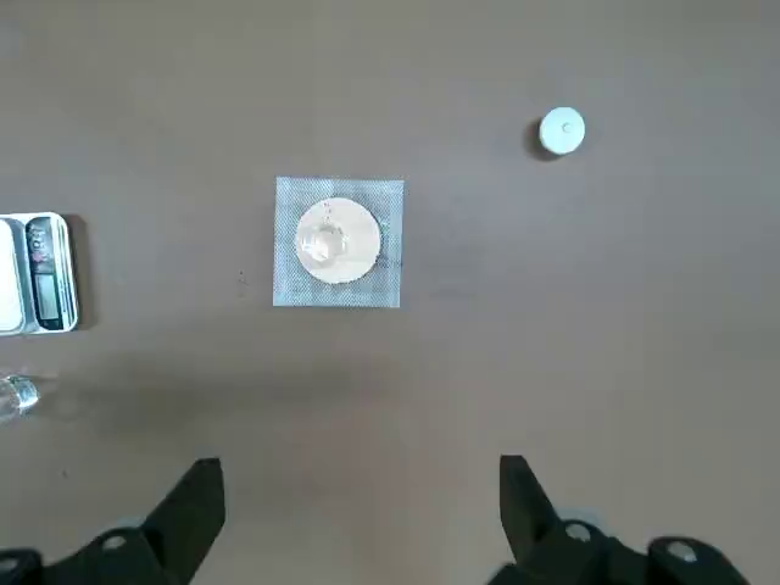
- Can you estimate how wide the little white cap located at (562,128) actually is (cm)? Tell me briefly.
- Around 5.0 cm across.
